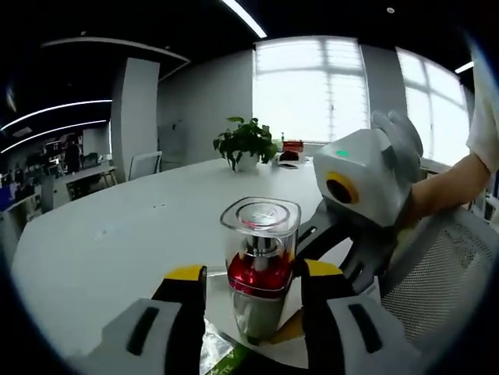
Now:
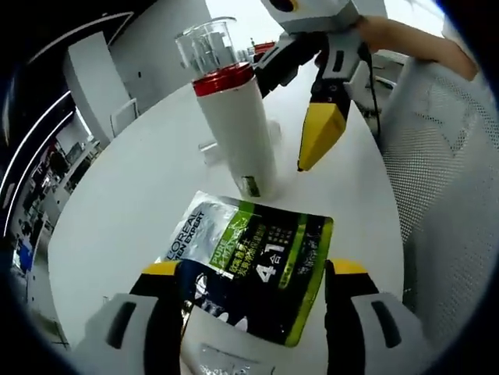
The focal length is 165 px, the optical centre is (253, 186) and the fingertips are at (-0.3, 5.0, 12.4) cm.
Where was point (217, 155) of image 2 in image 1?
[224, 284]
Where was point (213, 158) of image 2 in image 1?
[220, 284]
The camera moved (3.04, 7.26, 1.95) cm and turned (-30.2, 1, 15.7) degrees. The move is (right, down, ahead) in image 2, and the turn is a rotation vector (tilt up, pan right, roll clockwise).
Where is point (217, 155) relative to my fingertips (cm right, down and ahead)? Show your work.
In image 1: (224, 284)
Lens distortion: too large to triangulate
Estimated depth ≈ 23.6 cm
Right of the camera = (x - centre x) · depth / focal length = (217 - 253) · 23.6 / 165 = -5.1 cm
Down from the camera = (y - centre y) · depth / focal length = (155 - 186) · 23.6 / 165 = -4.4 cm
From the fingertips = (right, down, depth) - fingertips = (-5.1, -4.4, 23.6) - (-0.3, 5.0, 12.4) = (-4.8, -9.4, 11.2) cm
Between the fingers? no
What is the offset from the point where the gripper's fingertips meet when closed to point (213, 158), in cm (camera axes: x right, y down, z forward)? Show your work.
In image 1: (220, 284)
Lens distortion: too large to triangulate
Estimated depth ≈ 23.7 cm
Right of the camera ≈ -6.0 cm
Down from the camera ≈ -4.2 cm
From the fingertips = (right, down, depth) - fingertips = (-6.0, -4.2, 23.7) - (-0.3, 5.0, 12.4) = (-5.7, -9.2, 11.3) cm
Between the fingers? no
